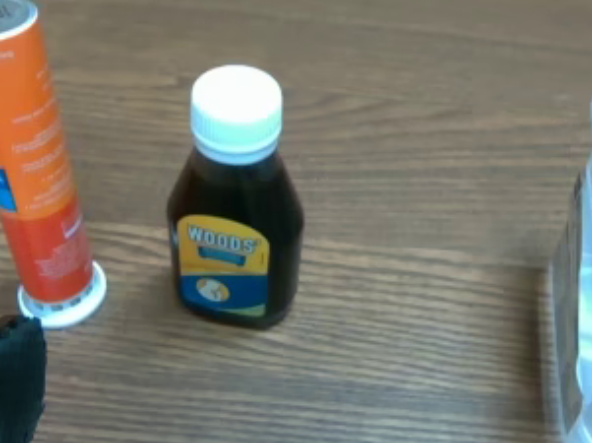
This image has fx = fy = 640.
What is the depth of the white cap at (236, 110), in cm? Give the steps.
Physical span ≈ 3.3 cm
Edge pixels: (236, 65), (236, 164)
Span in pixels = 164 - 65 = 99 px
Depth = focal length · physical span / span in pixels = 640 · 3.3 / 99 = 21.3 cm
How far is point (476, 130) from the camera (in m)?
0.39
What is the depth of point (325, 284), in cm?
29.0
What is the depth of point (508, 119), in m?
0.40
